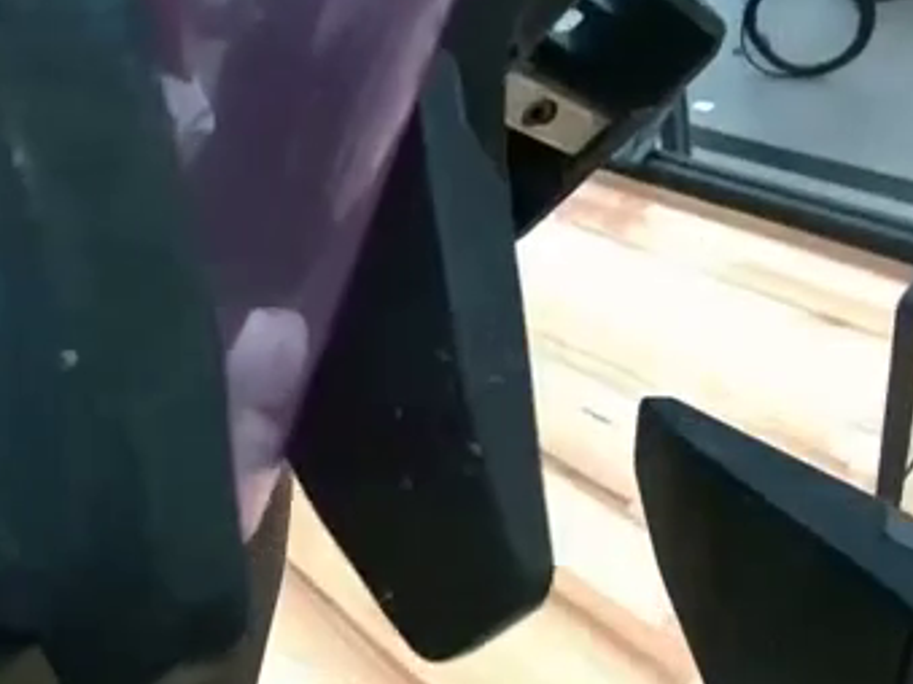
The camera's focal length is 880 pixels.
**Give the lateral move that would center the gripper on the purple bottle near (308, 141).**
0.016m left

